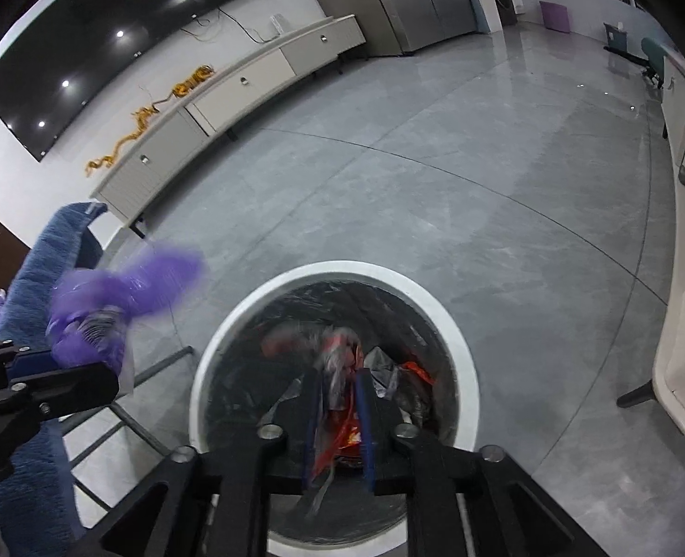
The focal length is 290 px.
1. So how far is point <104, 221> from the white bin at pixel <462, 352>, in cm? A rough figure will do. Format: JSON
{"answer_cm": 189}
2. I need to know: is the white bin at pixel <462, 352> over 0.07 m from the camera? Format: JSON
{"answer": true}
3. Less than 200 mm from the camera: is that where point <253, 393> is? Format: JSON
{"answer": false}
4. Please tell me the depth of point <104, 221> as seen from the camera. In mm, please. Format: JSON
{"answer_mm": 1247}
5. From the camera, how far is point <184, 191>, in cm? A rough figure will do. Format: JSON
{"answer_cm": 129}
